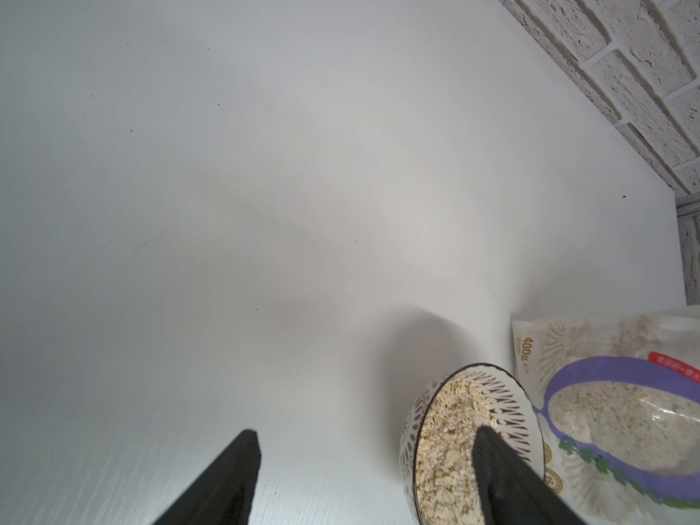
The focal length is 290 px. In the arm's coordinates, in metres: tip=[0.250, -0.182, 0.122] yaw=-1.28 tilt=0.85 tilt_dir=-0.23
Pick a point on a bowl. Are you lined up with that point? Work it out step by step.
Bowl: at (410, 422)
Where the gripper would land if lowered vertically: (287, 390)
Gap right in the image ≈ 0.066 m
Gap up in the image ≈ -0.018 m
Image right, in the arm's axes = (cos(yaw), sin(yaw)) = (cos(-1.28), sin(-1.28)) = (0.287, -0.958)
Image up, in the arm's axes = (-sin(yaw), cos(yaw)) = (0.958, 0.287)
Move = gap right · image right + gap up · image up = 0.066 · (0.287, -0.958) + (-0.018) · (0.958, 0.287) = (0.002, -0.068) m
Target = tip + move = (0.250, -0.182) + (0.002, -0.068) = (0.252, -0.250) m
Length of the move = √(0.002² + (-0.068)²) = 0.068 m
Lined up (within 0.02 m)? 0.068 ≥ 0.02, so no
